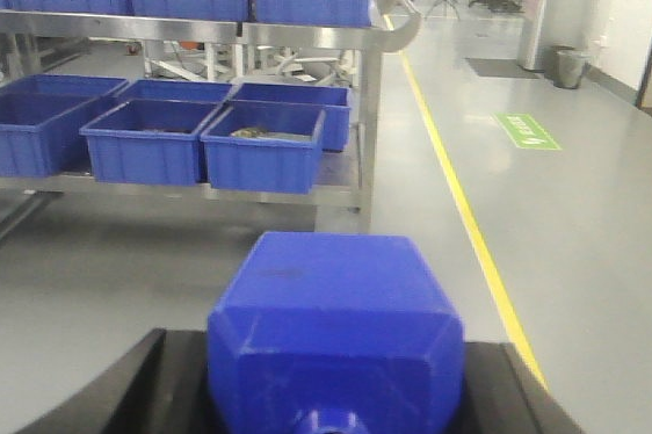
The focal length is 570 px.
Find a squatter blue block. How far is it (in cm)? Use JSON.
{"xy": [333, 337], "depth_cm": 9.1}
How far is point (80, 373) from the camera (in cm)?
158.0
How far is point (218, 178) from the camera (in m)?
1.78
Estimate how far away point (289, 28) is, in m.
1.60
